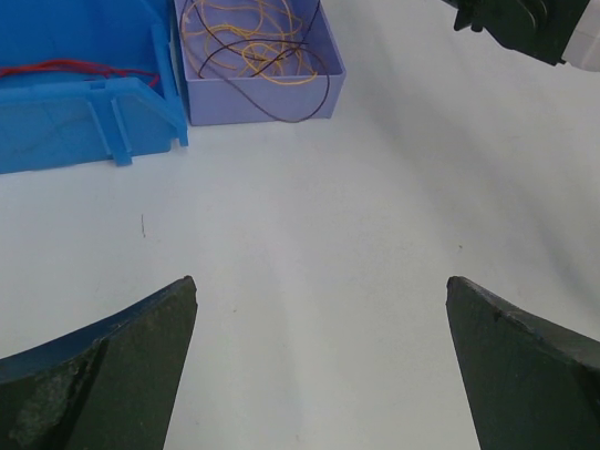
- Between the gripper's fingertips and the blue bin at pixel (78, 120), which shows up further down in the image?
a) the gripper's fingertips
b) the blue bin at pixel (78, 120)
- a) the gripper's fingertips
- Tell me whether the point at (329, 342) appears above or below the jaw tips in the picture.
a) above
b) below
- b) below
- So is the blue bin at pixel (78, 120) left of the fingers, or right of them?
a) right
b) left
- b) left
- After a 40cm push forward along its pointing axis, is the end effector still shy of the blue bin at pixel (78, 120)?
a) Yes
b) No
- b) No
